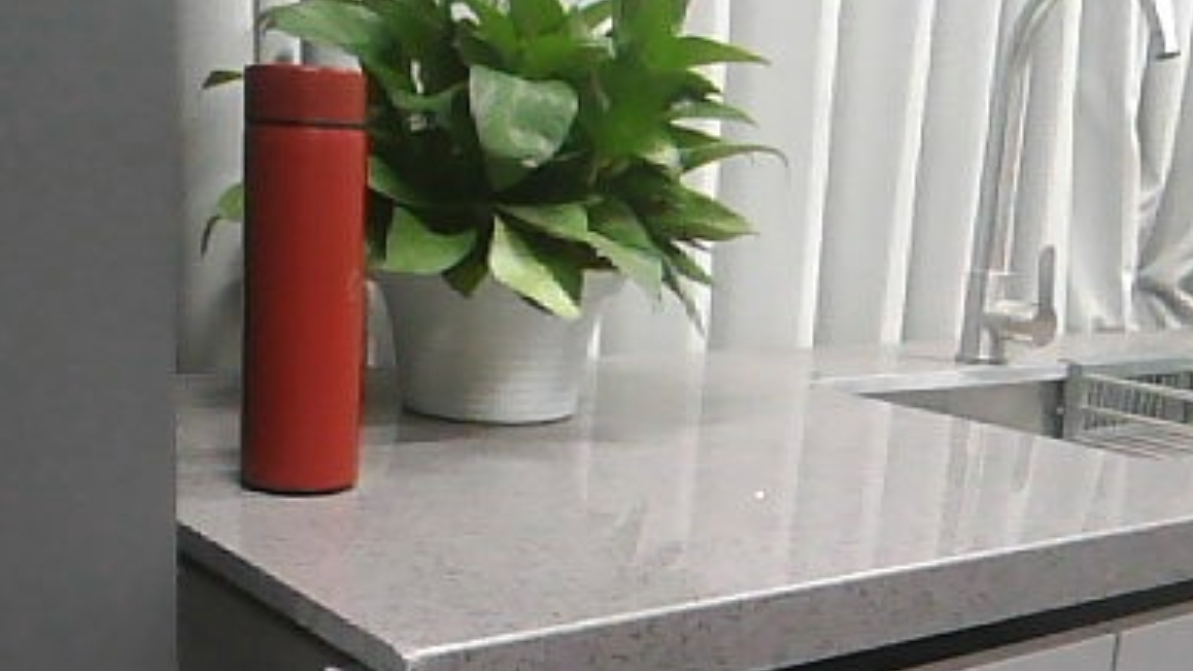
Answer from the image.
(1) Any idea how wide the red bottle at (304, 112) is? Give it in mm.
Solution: About 68mm.
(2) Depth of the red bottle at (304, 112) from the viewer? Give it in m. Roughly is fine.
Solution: It's 0.85m away.
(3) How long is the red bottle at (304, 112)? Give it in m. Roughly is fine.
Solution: Estimated 0.24m.
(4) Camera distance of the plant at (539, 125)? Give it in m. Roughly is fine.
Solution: Approximately 1.05m.
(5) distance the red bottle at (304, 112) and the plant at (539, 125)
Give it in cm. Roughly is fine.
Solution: Approximately 24cm.
